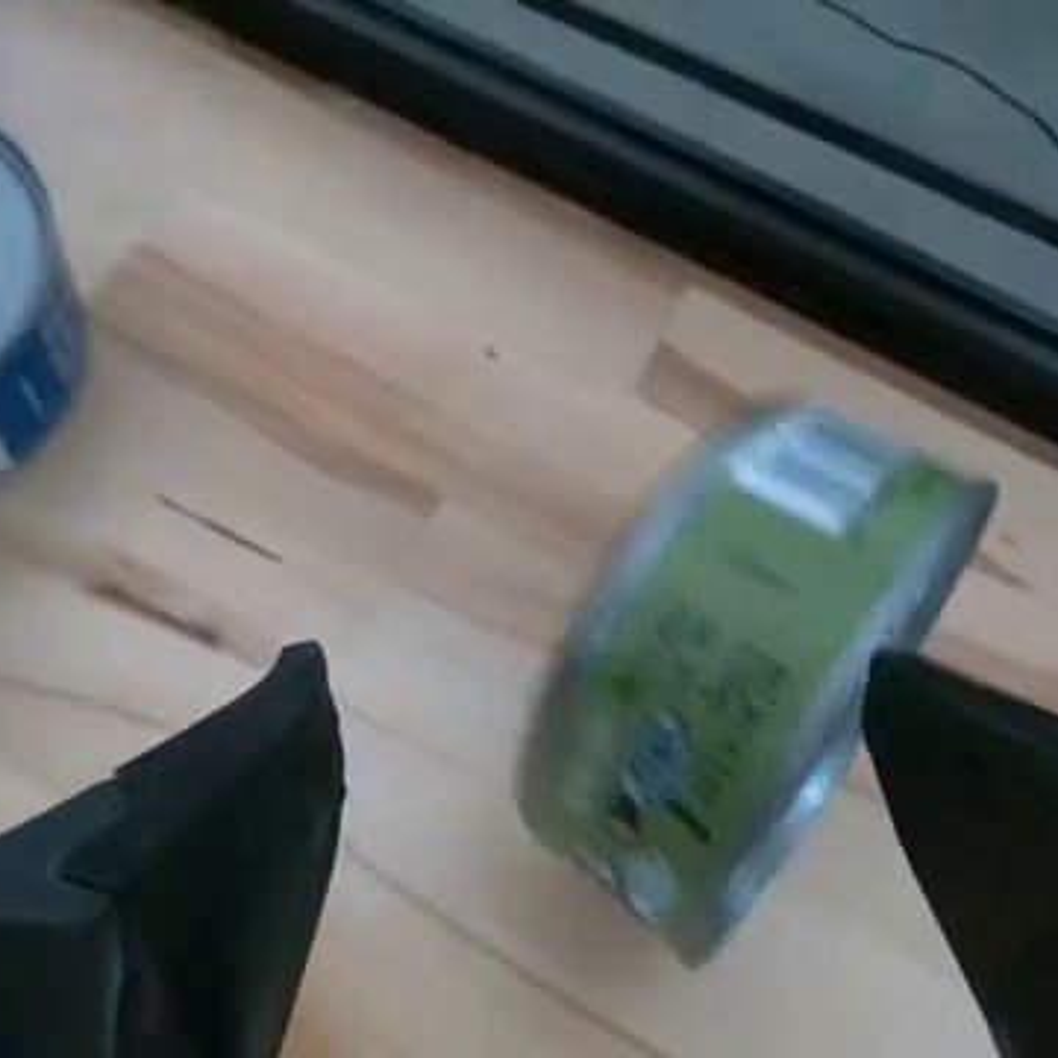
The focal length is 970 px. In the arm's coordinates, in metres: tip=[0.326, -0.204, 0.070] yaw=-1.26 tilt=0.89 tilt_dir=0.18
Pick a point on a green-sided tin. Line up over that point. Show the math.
Green-sided tin: at (789, 568)
Going straight down, the gripper lands at: (600, 735)
Gap right in the picture ≈ 0.020 m
Gap up in the picture ≈ 0.016 m
Picture right, in the arm's axes = (cos(yaw), sin(yaw)) = (cos(-1.26), sin(-1.26)) = (0.306, -0.952)
Picture up, in the arm's axes = (-sin(yaw), cos(yaw)) = (0.952, 0.306)
Move = gap right · picture right + gap up · picture up = 0.020 · (0.306, -0.952) + 0.016 · (0.952, 0.306) = (0.021, -0.014) m
Goal = tip + move = (0.326, -0.204) + (0.021, -0.014) = (0.347, -0.218) m
Distance to move = √(0.021² + (-0.014)²) = 0.025 m
Already lined up (within 0.02 m)? 0.025 ≥ 0.02, so no
